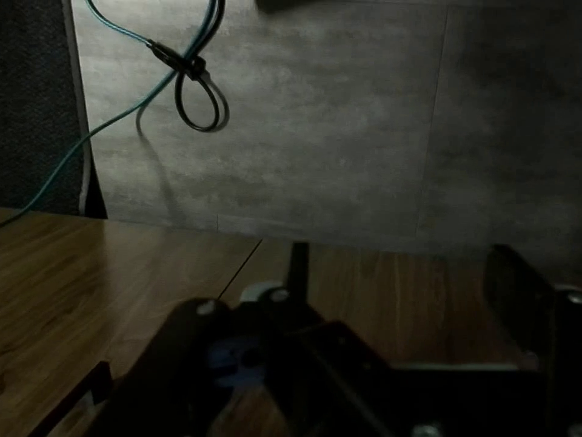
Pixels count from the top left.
Input: How far does the point at column 385, row 291 lie from the point of view of this shot (mm)? Digits only.
Output: 744
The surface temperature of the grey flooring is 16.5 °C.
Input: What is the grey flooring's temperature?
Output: 16.5 °C
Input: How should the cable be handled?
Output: Gently, without pulling or kinking it.
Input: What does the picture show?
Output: A dim view past dark gripper parts of a wood-look surface and a grey surface with a looped cable on it.
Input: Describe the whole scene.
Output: Dark mechanical parts with screws fill the bottom of the view, in front of a brown wood-look surface. Beyond it is a mottled grey surface with a green cable and a dark loop, and a dark textured area lies at the upper left. The lighting is dim and uneven.
Input: Which one's nearer, the spot at column 469, row 230 or the spot at column 196, row 189?
Output: spot at column 469, row 230
